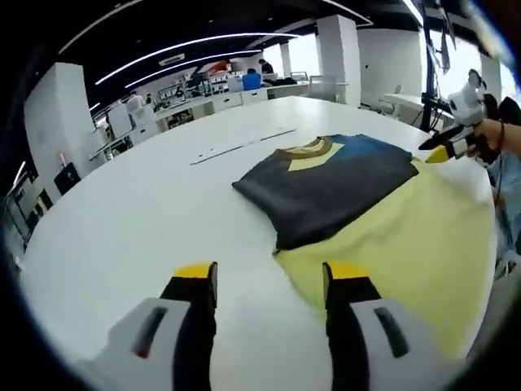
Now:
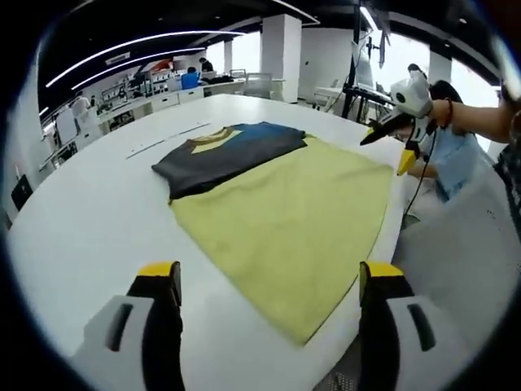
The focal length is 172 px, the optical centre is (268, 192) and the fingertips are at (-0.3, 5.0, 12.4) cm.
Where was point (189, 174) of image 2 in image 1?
[297, 208]
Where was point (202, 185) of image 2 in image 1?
[324, 230]
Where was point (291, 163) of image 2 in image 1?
[412, 196]
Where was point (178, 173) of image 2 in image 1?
[279, 202]
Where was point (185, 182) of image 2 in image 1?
[299, 224]
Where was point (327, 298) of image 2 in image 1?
out of view
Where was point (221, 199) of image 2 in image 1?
[353, 252]
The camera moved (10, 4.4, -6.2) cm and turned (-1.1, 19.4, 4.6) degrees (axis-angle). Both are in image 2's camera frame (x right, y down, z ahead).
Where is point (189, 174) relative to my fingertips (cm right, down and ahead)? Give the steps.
Match in image 1: (297, 208)
Lens distortion: too large to triangulate
Depth ≈ 26.6 cm
Right of the camera ≈ -13.2 cm
Down from the camera ≈ -2.9 cm
From the fingertips = (right, down, depth) − fingertips = (-13.2, -2.9, 26.6) − (-0.3, 5.0, 12.4) = (-12.9, -7.9, 14.2) cm
Would the fingertips close on that exact spot? no
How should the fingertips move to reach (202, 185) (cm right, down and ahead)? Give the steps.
Match in image 1: (324, 230)
Lens distortion: too large to triangulate
Depth ≈ 24.4 cm
Right of the camera ≈ -9.9 cm
Down from the camera ≈ -1.0 cm
From the fingertips = (right, down, depth) − fingertips = (-9.9, -1.0, 24.4) − (-0.3, 5.0, 12.4) = (-9.6, -6.0, 12.0) cm
Would the fingertips close on that exact spot? no
